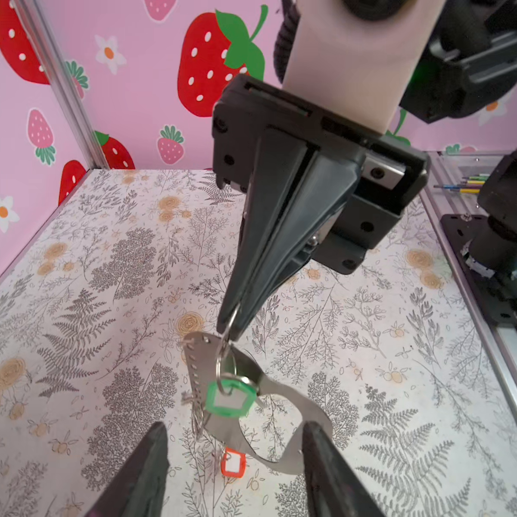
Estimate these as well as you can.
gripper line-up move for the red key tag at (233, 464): 0.001 m left, 0.203 m down
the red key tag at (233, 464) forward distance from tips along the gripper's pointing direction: 0.117 m
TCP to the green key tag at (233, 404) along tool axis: 0.023 m
